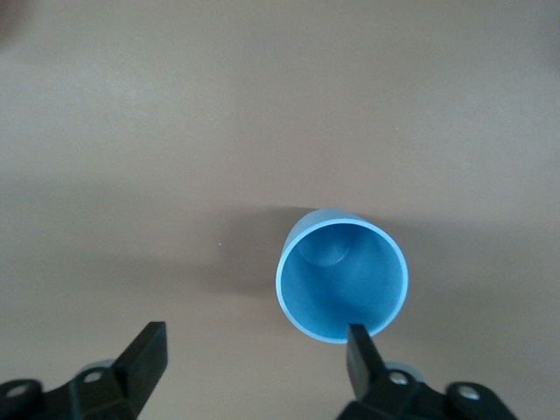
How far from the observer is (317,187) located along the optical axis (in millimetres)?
296

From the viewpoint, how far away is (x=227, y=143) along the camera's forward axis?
0.29 m

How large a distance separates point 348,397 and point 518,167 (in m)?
0.27

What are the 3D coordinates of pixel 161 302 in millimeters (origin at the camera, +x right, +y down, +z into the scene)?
(-114, 86, 318)

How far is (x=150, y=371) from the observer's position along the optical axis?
133 mm

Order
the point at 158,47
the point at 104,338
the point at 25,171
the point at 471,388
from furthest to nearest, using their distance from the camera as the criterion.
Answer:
1. the point at 104,338
2. the point at 25,171
3. the point at 158,47
4. the point at 471,388

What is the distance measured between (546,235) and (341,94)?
22.3 centimetres

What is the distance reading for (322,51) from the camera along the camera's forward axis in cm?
27.6

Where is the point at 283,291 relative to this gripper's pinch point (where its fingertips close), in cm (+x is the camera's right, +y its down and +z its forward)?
(1.2, -1.0, 4.7)

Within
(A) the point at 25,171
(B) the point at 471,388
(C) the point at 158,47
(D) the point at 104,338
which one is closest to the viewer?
(B) the point at 471,388

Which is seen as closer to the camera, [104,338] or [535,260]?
[535,260]

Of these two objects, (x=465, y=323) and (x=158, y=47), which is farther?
(x=465, y=323)

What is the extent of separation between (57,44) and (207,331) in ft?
0.92

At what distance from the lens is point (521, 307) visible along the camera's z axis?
0.31 metres

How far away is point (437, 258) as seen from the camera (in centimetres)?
30.6

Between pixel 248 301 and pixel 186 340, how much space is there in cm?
7.4

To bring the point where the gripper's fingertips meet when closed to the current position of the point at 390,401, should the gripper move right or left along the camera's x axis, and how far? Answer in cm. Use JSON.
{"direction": "right", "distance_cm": 4.2}

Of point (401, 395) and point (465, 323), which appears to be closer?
point (401, 395)

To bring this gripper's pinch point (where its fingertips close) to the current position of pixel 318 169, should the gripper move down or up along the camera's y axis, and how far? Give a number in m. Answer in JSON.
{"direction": "up", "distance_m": 0.096}

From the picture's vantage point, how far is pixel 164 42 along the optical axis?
0.907ft

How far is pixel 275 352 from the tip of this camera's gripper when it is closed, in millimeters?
178

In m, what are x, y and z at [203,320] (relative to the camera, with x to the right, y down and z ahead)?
(-0.075, 0.104, 0.320)

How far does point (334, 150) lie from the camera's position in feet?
0.95

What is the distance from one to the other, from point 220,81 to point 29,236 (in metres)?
0.23

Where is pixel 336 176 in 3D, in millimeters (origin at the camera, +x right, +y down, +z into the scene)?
(47, -30, 294)

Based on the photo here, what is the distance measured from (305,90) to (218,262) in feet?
0.55

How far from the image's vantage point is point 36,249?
0.31 m
